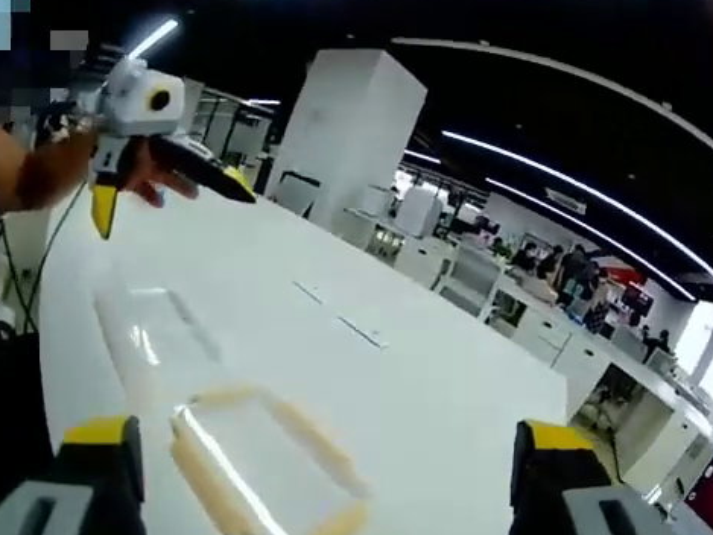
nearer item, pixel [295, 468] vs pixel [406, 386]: Pixel [295, 468].
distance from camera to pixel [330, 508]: 25.3 centimeters.
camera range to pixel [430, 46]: 274.9 centimeters.
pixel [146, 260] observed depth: 57.6 centimeters.
